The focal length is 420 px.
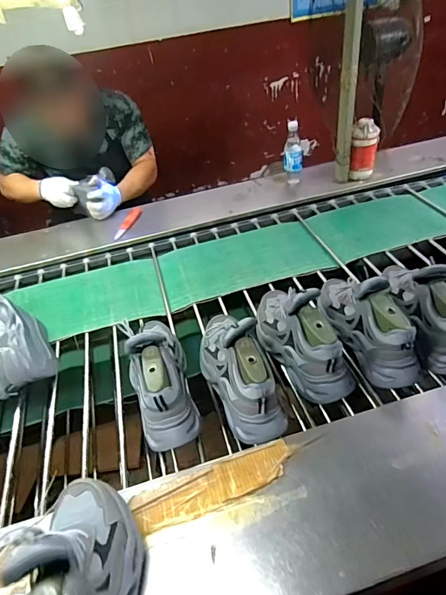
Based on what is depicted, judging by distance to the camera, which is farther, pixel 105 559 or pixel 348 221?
pixel 348 221

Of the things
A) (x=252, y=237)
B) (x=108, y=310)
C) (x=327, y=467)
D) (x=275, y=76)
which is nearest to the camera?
(x=327, y=467)

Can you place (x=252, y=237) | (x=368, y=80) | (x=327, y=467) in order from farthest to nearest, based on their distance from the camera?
(x=368, y=80)
(x=252, y=237)
(x=327, y=467)

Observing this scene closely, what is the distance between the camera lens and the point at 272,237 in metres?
1.294

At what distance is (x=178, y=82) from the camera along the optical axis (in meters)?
2.455

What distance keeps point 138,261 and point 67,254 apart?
0.856 feet

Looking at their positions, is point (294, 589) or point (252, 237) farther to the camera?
point (252, 237)

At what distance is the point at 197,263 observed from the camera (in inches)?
48.56

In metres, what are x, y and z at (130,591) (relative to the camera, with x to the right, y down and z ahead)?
(-0.117, 0.371, 0.528)

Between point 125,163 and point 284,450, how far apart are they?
50.26 inches

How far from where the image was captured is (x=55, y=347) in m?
1.015

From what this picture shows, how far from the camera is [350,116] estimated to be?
4.343 ft

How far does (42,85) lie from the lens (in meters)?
1.311

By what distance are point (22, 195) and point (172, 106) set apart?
4.410ft

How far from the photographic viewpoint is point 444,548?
22.66 inches

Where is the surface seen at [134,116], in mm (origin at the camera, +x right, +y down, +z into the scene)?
(-326, -671, 1548)

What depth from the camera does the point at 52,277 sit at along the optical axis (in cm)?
128.6

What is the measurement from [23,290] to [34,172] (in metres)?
0.603

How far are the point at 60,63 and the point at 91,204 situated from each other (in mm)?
435

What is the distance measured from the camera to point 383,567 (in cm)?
56.8

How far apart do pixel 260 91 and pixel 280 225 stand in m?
1.611

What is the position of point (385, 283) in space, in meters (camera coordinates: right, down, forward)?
(0.311, -0.027, 0.803)

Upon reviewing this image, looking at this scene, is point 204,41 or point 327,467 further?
point 204,41
